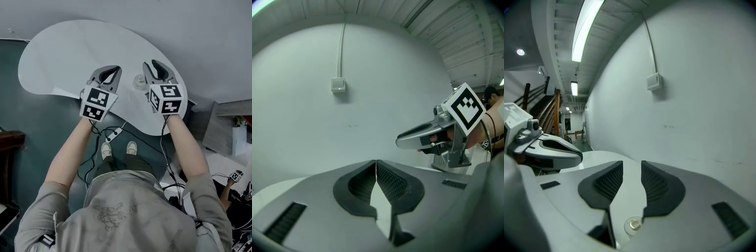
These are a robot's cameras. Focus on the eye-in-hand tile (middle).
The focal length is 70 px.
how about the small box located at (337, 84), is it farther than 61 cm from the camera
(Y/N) N.
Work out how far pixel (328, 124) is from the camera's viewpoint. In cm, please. It's about 41.0 cm away.
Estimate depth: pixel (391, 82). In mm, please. The camera is 547 mm from pixel (391, 82).
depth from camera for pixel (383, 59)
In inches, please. Somewhere near 20.0 in.
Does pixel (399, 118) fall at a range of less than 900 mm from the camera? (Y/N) Y.
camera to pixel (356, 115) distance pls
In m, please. I'd say 0.470 m.
